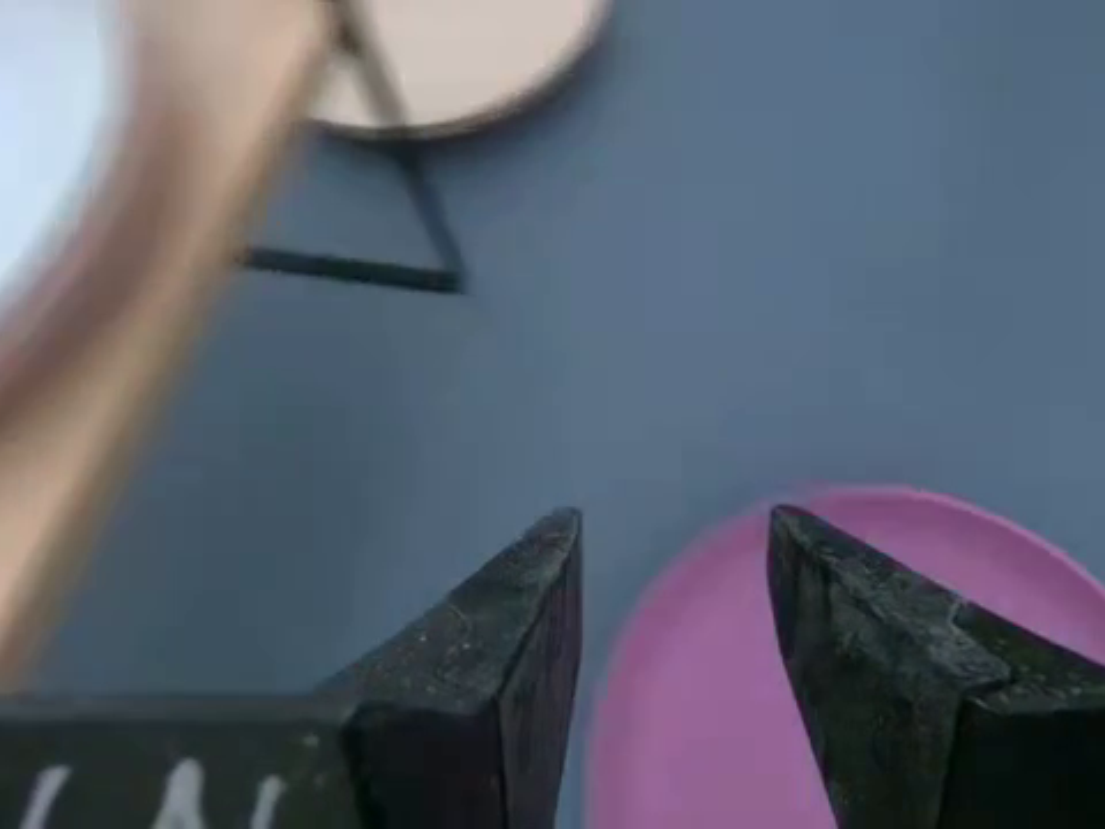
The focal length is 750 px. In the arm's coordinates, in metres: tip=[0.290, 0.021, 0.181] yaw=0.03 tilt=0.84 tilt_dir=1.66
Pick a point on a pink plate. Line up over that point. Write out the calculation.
Pink plate: pixel (703, 763)
Spot straight below the gripper: (680, 708)
Offset right in the image: about 0.007 m
Offset up in the image: about -0.017 m
Image right, in the arm's axes = (cos(yaw), sin(yaw)) = (cos(0.03), sin(0.03)) = (1.000, 0.030)
Image up, in the arm's axes = (-sin(yaw), cos(yaw)) = (-0.030, 1.000)
Move = offset right * image right + offset up * image up = 0.007 * (1.000, 0.030) + (-0.017) * (-0.030, 1.000) = (0.008, -0.017) m
New position = tip + move = (0.290, 0.021) + (0.008, -0.017) = (0.298, 0.004) m
Distance to move = sqrt(0.008^2 + (-0.017)^2) = 0.019 m
Lined up before moving (within 0.02 m)? 0.019 < 0.02, so yes
